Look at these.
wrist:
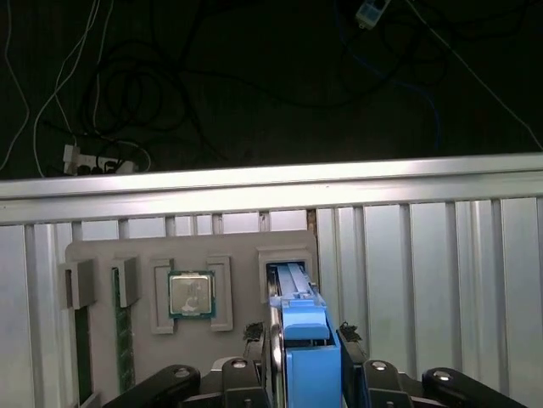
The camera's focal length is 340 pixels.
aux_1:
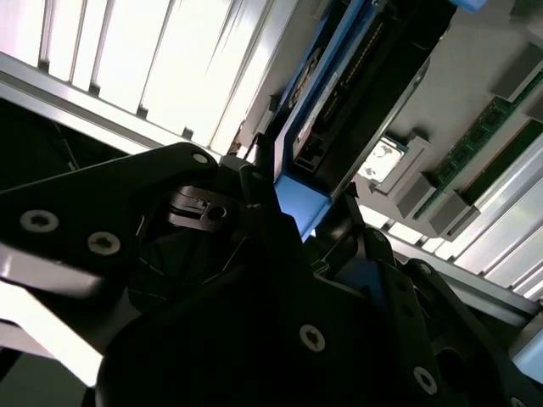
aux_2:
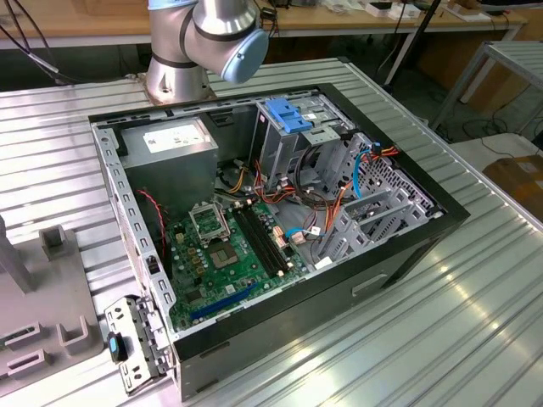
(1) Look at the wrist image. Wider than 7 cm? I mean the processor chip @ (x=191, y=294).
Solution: No.
